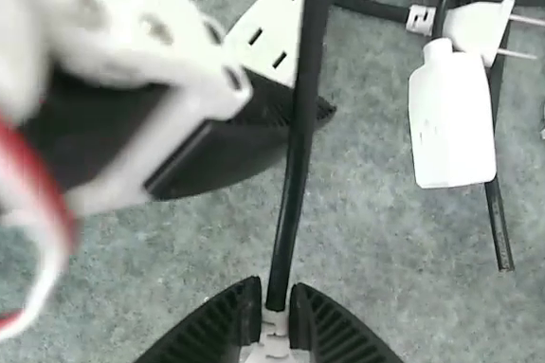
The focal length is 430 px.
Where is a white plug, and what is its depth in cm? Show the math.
Location: (449, 94)
Edge pixels: (443, 38), (457, 186)
Size in the image = √((457 − 443)² + (186 − 38)²) = 149 px
Actual size ≈ 5.9 cm
Depth = focal length × actual size / size in the image = 430 × 5.9 / 149 = 17.0 cm
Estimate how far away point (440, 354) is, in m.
0.209
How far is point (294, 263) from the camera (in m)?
0.201
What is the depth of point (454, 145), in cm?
16.4
